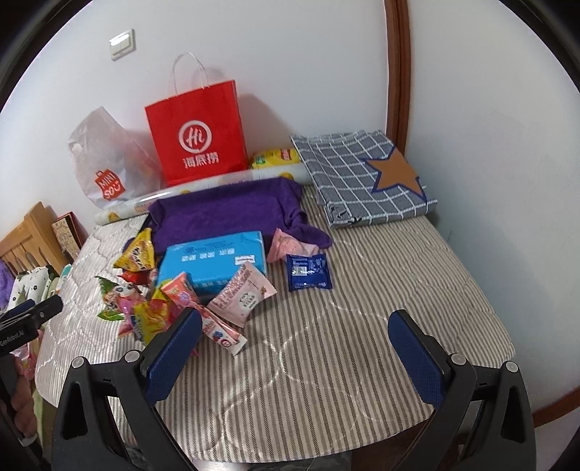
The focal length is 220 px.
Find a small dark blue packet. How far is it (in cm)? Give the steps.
Position in the image: (307, 272)
Endpoints: (287, 273), (328, 270)
Apparent span = √((328 - 287)² + (273 - 270)²) = 41 px
Real span ≈ 5.8 cm
Depth = focal length · real span / apparent span = 220 · 5.8 / 41 = 31.1 cm
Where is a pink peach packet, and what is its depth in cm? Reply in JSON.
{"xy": [285, 244], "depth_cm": 33.2}
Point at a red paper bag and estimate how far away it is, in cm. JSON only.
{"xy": [196, 126], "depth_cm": 43.2}
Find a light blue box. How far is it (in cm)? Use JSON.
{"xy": [210, 262], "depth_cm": 27.9}
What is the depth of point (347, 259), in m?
0.354
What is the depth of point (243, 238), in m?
0.312
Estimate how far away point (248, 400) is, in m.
0.203
